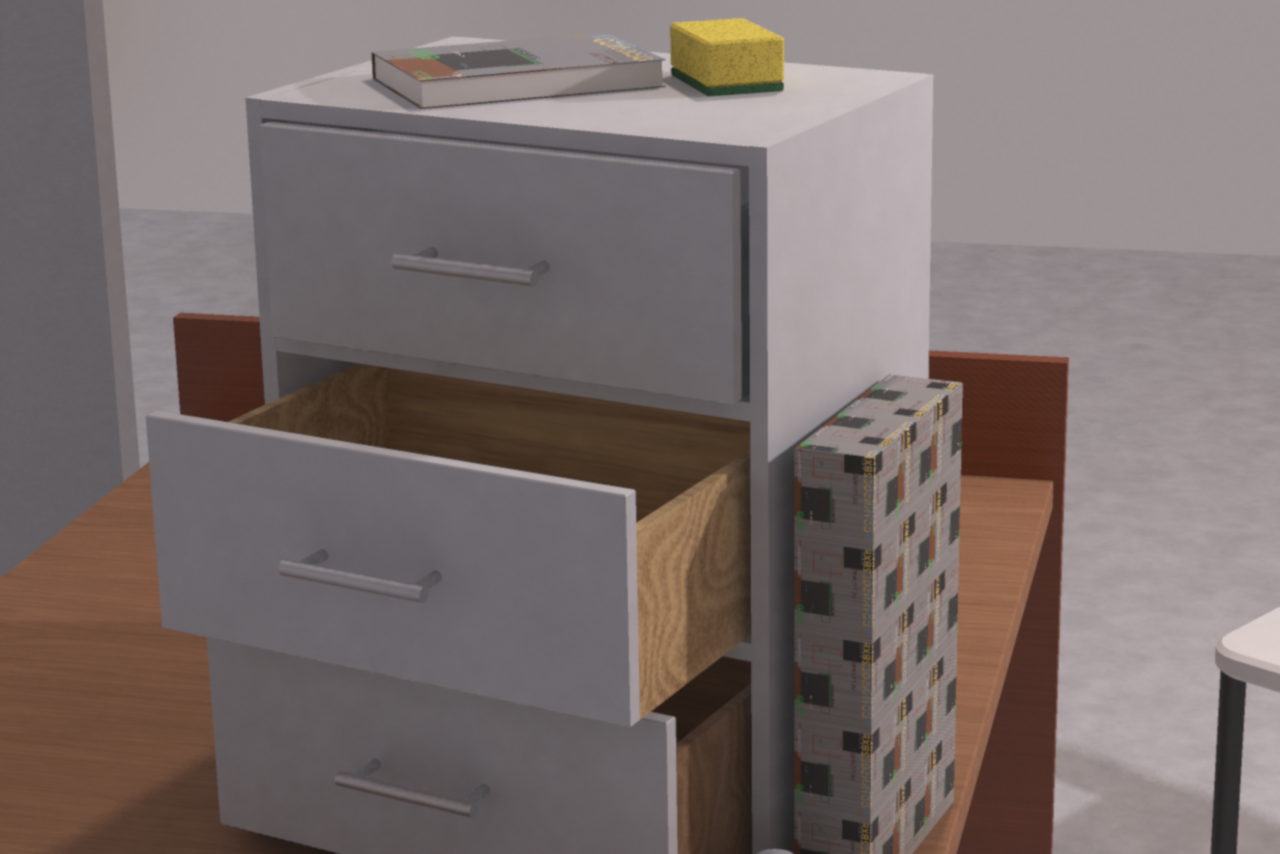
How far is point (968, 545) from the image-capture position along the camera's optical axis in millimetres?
2466

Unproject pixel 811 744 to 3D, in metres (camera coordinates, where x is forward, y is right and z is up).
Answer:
(1.790, 0.115, -0.213)

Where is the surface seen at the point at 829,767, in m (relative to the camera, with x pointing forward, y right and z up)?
(1.789, 0.127, -0.229)

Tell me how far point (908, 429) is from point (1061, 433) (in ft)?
2.90

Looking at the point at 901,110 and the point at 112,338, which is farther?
the point at 112,338

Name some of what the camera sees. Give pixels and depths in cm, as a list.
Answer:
- box [877,619]: 175.2 cm

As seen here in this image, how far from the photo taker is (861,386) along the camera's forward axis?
1.86m

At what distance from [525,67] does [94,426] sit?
51.43 inches

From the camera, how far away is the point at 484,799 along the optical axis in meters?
1.79

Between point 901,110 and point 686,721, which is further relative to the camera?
point 686,721

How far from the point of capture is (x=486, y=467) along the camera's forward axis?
1663 millimetres

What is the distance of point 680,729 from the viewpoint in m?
2.03

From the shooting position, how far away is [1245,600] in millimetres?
4168

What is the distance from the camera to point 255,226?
1886mm

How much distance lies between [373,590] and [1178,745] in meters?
2.21

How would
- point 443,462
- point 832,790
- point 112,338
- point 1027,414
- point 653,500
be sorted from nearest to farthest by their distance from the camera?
point 443,462, point 832,790, point 653,500, point 1027,414, point 112,338

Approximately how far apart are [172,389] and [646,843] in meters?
3.74

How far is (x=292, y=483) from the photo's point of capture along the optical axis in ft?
5.68
